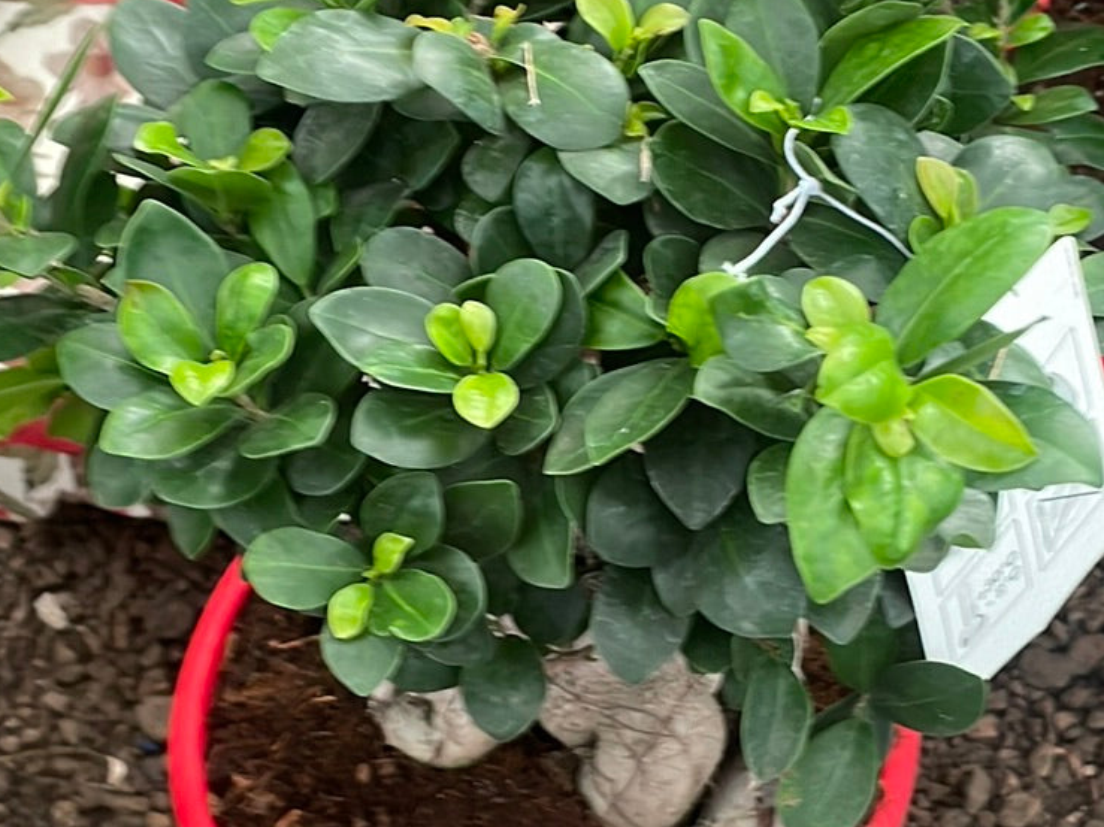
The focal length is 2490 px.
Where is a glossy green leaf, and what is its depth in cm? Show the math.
Location: (617, 412)
Edge pixels: (544, 463), (690, 366)
Size in the image = sqrt((690 - 544)^2 + (463 - 366)^2) = 175 px
Real size ≈ 3.9 cm
Depth = focal length * real size / size in the image = 2490 * 3.9 / 175 = 55.5 cm
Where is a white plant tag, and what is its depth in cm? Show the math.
Location: (1034, 520)
Edge pixels: (985, 673), (1073, 242)
Size in the image = sqrt((1073 - 985)^2 + (673 - 242)^2) = 440 px
Real size ≈ 10.9 cm
Depth = focal length * real size / size in the image = 2490 * 10.9 / 440 = 61.7 cm
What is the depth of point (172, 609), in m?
0.936
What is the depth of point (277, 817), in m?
0.767
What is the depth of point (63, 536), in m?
0.959
